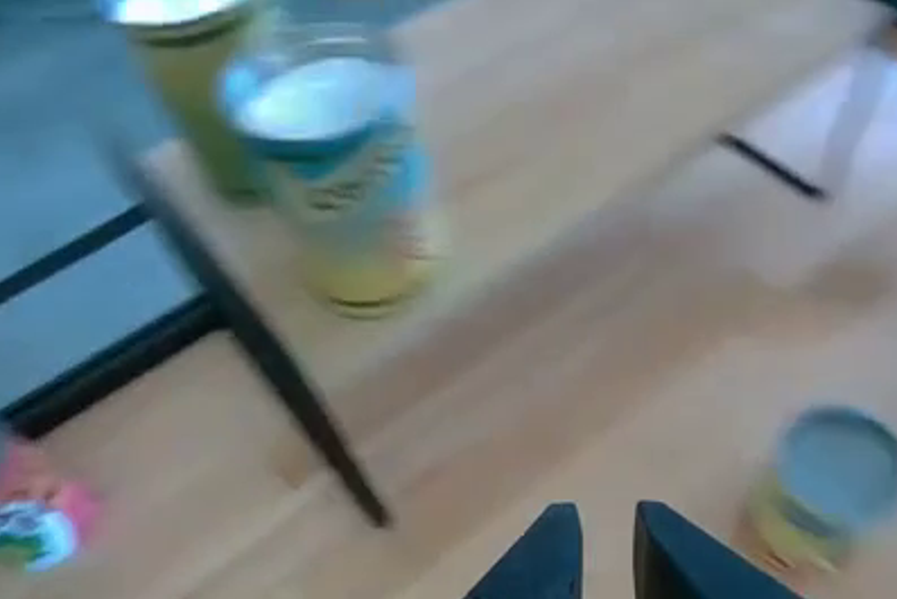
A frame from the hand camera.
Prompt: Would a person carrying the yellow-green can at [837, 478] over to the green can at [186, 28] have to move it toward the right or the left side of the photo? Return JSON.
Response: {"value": "left"}

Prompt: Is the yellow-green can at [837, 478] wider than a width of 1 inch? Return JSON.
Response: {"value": true}

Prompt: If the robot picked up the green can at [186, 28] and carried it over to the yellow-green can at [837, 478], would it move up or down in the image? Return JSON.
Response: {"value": "down"}

